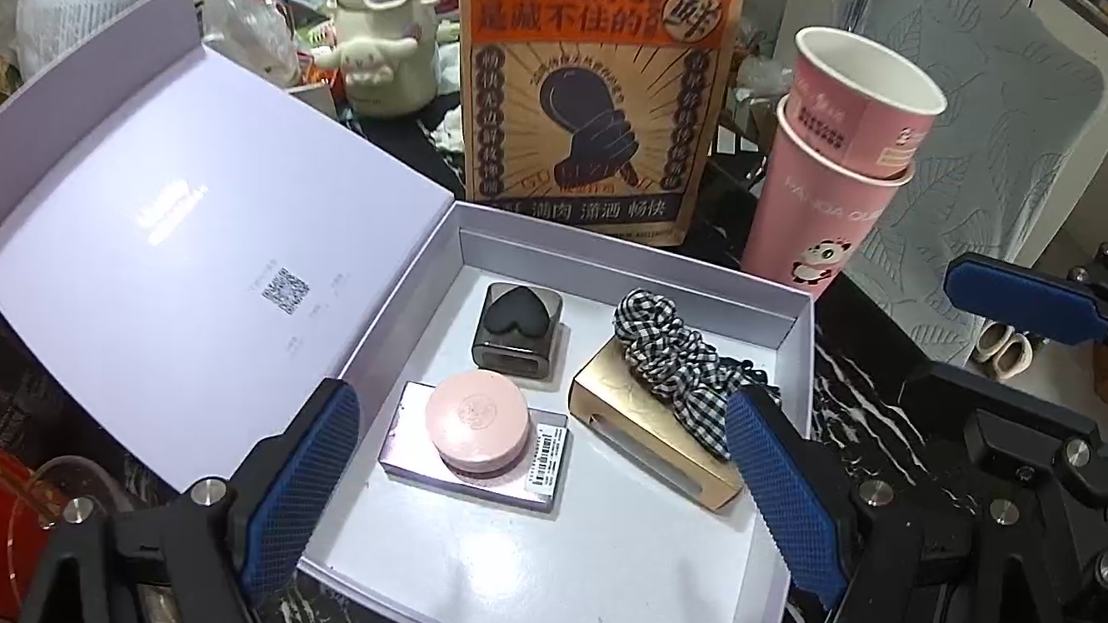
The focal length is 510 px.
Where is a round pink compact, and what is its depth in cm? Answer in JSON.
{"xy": [477, 416], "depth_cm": 22.9}
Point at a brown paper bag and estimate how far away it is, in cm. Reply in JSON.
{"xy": [597, 6], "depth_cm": 23.4}
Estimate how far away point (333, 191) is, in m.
0.270
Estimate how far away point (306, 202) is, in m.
0.259
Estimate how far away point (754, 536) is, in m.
0.215
